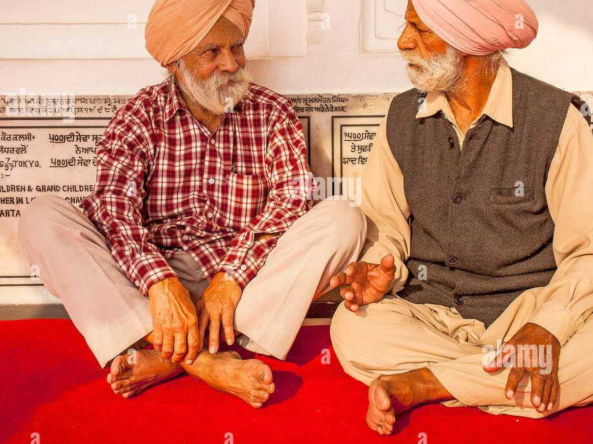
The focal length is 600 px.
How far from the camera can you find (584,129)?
2175 mm

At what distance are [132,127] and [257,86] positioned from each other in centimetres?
61

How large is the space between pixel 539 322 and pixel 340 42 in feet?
6.29

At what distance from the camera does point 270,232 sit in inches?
98.1

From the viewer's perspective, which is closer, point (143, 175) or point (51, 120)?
point (143, 175)

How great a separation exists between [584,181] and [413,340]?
0.85 meters

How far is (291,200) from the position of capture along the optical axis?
2566mm

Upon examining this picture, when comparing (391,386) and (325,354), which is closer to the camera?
(391,386)

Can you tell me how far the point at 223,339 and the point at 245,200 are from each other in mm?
651

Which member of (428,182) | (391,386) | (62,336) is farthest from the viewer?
(62,336)

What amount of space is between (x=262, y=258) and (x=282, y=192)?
0.34 meters

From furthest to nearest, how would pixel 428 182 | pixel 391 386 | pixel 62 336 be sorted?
pixel 62 336 → pixel 428 182 → pixel 391 386

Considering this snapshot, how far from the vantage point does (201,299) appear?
7.71ft

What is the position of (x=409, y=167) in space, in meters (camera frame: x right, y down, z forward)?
(0.45, -0.22, 2.41)

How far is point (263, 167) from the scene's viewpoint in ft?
9.02

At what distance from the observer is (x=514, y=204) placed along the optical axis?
2.22m

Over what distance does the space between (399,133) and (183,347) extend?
1.18 meters

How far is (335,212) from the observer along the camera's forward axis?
2360 millimetres

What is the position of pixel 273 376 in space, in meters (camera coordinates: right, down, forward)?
(-0.09, 0.63, 2.48)

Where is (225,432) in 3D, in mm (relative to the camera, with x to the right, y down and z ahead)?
(-231, 691, 1998)

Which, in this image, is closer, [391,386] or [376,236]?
[391,386]

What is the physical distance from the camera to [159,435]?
2.00 metres

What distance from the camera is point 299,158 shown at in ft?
8.60
